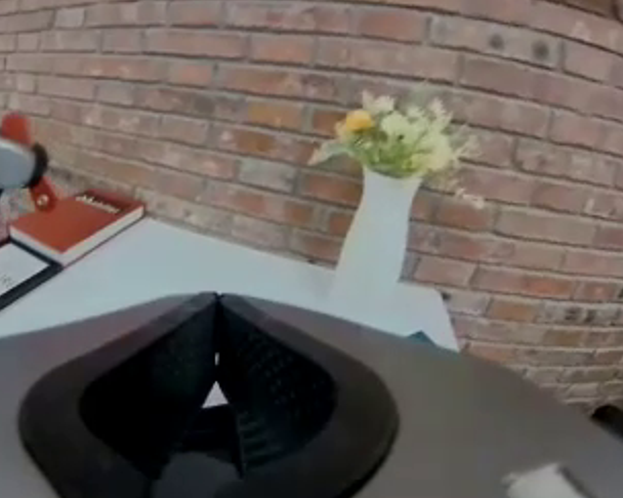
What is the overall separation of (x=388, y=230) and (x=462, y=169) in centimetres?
21.1

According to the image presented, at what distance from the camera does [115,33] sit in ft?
1.497

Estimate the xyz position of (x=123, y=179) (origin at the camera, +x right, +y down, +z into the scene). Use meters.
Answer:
(-0.431, -0.143, 0.619)

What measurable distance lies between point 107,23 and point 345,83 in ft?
1.765

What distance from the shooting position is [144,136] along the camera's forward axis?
0.564 meters

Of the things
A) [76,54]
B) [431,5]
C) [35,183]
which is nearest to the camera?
[35,183]

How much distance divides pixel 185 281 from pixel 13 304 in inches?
10.85

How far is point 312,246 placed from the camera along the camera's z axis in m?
0.634

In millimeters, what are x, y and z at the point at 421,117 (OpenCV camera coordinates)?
(151, -161, 387)

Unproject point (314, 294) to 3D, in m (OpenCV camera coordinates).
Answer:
(0.006, 0.079, 0.574)

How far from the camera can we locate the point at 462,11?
0.408 meters

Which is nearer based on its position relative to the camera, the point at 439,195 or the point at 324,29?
the point at 324,29

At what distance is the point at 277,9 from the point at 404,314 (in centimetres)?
57.3

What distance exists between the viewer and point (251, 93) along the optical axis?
0.503 meters

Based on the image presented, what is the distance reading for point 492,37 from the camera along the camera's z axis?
1.393 feet

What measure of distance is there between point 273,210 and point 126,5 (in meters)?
0.547

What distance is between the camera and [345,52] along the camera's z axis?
1.501ft

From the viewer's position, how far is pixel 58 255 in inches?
16.52

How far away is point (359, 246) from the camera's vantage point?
0.480 meters

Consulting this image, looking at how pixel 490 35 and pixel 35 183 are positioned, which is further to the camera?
pixel 490 35

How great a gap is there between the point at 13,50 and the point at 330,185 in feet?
3.160

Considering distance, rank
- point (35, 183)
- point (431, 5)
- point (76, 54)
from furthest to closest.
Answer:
point (76, 54), point (431, 5), point (35, 183)

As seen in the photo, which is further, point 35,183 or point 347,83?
point 347,83
